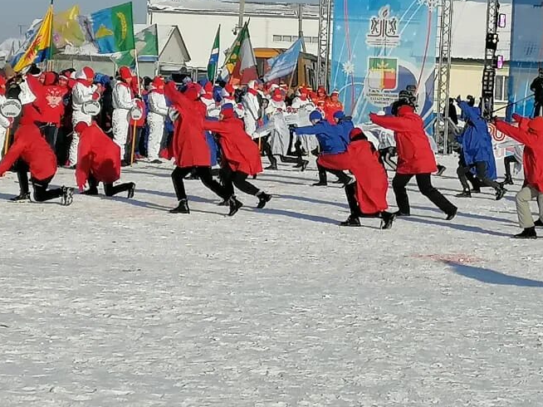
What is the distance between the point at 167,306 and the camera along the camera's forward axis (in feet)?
29.9

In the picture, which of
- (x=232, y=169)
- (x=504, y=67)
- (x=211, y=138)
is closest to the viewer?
(x=232, y=169)

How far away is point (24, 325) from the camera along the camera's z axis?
8191 mm

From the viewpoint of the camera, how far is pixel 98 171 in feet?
57.7

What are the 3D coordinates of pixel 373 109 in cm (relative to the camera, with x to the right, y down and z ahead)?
(242, -225, 3354)

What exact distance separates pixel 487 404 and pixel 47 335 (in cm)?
266

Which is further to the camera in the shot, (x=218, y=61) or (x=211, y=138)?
(x=218, y=61)

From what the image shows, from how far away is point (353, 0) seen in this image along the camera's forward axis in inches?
1306

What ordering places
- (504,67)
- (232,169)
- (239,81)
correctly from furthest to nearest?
(504,67)
(239,81)
(232,169)

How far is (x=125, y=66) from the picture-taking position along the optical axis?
27.3 m

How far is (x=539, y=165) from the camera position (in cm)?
1499

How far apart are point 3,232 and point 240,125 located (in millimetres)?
4099

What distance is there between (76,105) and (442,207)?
8.05m

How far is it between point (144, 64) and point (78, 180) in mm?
37207

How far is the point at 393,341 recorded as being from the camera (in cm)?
798

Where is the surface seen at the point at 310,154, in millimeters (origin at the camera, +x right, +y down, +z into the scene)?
(899, -1151, 32831)

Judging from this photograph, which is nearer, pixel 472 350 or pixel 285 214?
pixel 472 350

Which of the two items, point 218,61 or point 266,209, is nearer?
point 266,209

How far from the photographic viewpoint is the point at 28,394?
6307 mm

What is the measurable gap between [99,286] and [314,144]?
2271 cm

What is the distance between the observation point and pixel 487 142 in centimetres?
2036

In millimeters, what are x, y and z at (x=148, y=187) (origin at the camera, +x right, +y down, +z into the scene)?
(-1747, -231, 20145)

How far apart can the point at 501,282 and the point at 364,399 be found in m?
4.86
